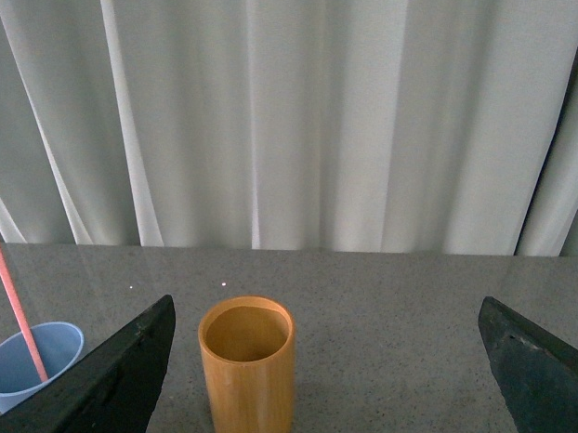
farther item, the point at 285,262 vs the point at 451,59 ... the point at 285,262
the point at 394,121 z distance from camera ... 51.7cm
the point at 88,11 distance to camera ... 50.9cm
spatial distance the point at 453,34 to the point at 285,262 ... 40.7cm
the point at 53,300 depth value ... 54.0cm
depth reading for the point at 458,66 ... 50.9cm
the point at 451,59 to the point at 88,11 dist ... 50.0cm
